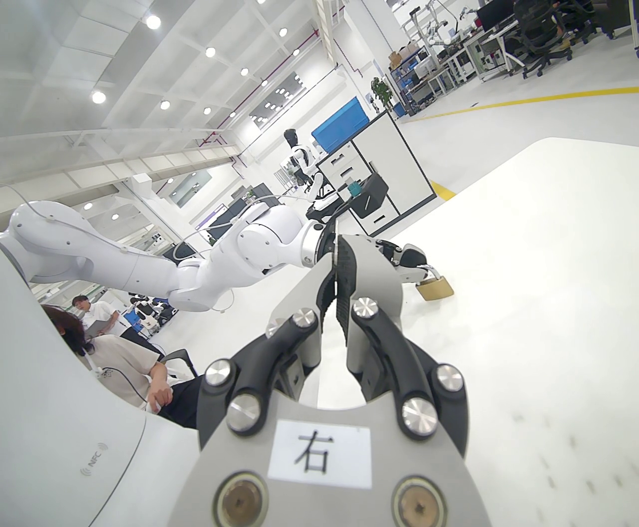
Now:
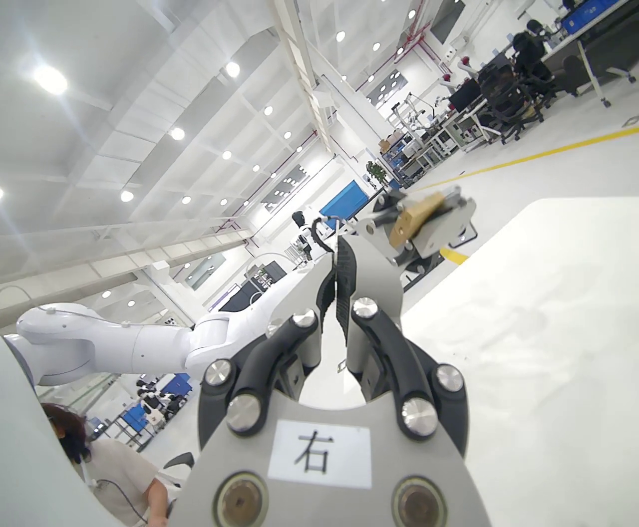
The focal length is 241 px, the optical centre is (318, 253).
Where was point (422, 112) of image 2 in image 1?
[444, 23]
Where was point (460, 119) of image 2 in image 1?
[484, 40]
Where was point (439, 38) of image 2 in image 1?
out of view
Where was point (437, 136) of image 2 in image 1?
[455, 57]
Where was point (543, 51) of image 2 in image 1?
out of view
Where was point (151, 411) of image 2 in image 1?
[145, 317]
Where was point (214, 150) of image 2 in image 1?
[196, 45]
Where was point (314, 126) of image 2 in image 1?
[316, 23]
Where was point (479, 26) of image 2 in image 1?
out of view
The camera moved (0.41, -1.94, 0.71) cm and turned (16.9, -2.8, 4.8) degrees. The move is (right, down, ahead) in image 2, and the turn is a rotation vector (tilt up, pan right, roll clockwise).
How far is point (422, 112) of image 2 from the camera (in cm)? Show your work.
Same point in image 1: (444, 23)
Lens distortion: too large to triangulate
Estimated depth ≈ 579.2 cm
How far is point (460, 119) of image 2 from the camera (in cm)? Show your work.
Same point in image 1: (484, 40)
Lens distortion: too large to triangulate
Estimated depth ≈ 442.5 cm
